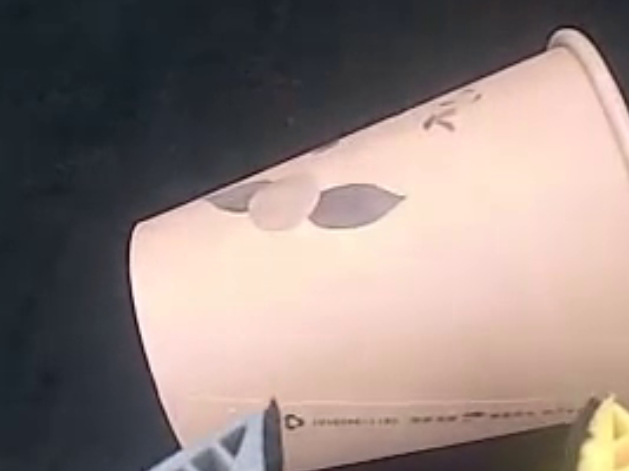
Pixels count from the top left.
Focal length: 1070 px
<question>How far is the point at (554, 455) from the point at (568, 262)? Use millimetres.</question>
<answer>72 mm</answer>
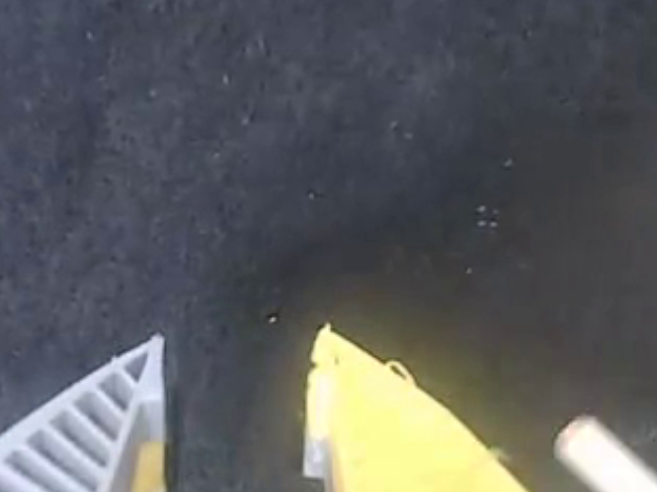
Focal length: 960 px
<question>How far is the point at (316, 360) from the point at (550, 308)? Use millimetres.</question>
<answer>37 mm</answer>
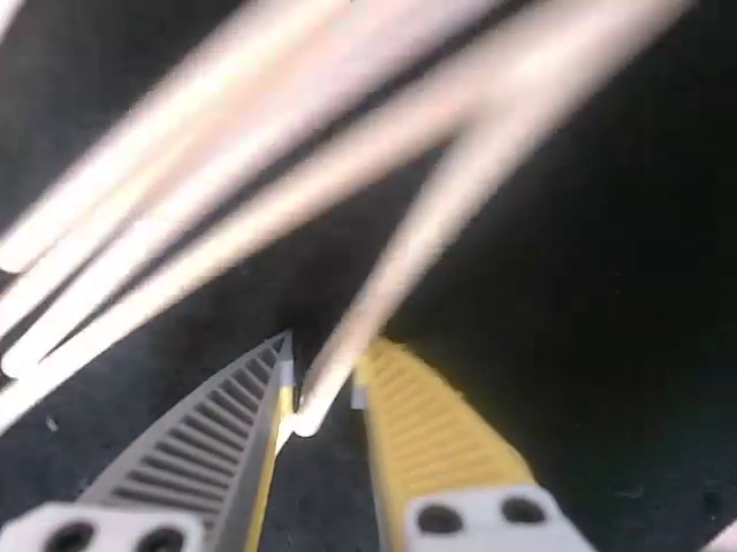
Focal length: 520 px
<question>How far is the point at (378, 242) from the point at (419, 66)? Use millimetres.</question>
<answer>38 mm</answer>
